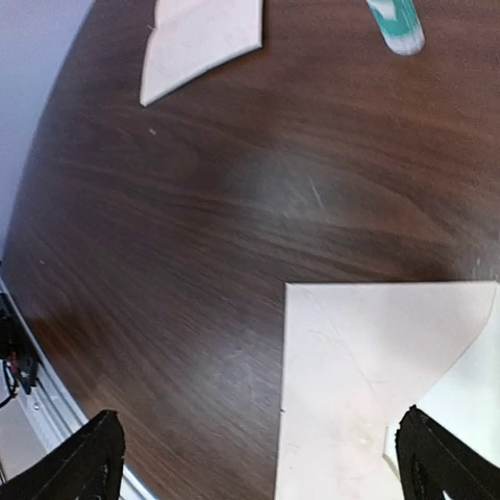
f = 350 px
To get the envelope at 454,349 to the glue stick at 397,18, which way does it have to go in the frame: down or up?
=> up
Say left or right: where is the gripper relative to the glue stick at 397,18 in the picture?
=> left
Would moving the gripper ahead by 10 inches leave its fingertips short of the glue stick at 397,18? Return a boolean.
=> false
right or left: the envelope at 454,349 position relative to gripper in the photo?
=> right
